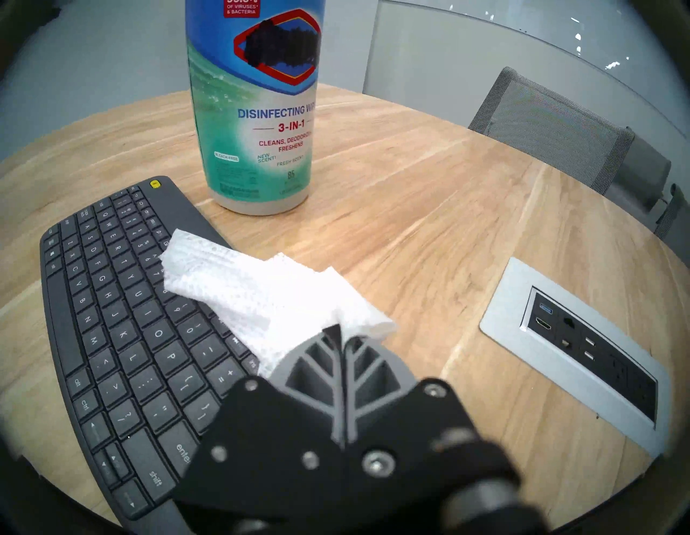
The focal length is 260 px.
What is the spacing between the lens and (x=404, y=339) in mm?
180

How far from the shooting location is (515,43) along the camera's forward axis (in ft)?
5.058

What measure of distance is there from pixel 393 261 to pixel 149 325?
0.189 metres

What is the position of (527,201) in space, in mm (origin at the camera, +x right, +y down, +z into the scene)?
(290, -93, 377)

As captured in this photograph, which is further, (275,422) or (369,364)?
(369,364)

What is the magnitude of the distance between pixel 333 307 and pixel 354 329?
24 mm

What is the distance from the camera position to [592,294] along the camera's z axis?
9.64 inches

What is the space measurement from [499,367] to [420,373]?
6.2 centimetres

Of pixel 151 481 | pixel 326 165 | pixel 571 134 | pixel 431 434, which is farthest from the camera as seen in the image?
pixel 571 134

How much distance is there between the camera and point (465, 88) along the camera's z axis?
77.50 inches

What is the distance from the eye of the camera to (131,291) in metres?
0.153

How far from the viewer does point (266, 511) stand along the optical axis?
0.128 feet

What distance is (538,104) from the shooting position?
653 millimetres

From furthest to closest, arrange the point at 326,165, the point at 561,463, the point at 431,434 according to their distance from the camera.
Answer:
the point at 326,165, the point at 561,463, the point at 431,434

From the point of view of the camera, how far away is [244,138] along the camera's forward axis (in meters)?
0.196

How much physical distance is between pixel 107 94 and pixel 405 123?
173.1 cm

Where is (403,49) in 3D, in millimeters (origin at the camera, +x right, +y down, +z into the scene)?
(558, -1881, 2102)

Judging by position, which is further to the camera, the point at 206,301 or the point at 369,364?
the point at 206,301

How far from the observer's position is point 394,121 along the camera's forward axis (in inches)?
21.89

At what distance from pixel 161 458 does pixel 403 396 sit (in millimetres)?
115

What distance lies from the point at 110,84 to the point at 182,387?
1926mm

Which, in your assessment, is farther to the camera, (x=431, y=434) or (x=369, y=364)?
(x=369, y=364)

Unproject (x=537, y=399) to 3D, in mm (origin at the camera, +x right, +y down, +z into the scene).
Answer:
(136, 97, 157)
